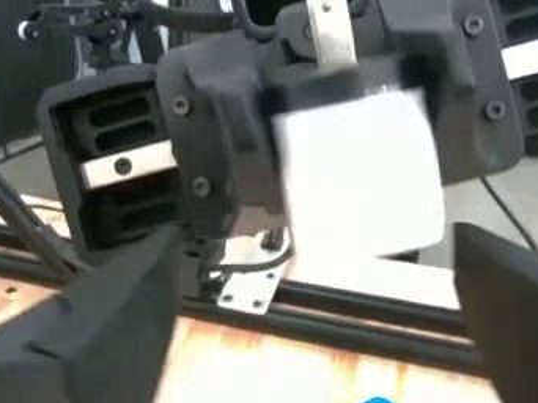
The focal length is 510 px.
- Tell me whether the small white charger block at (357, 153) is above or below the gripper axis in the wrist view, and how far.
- Up 1.0 inches
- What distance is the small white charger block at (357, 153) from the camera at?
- 3.8 inches
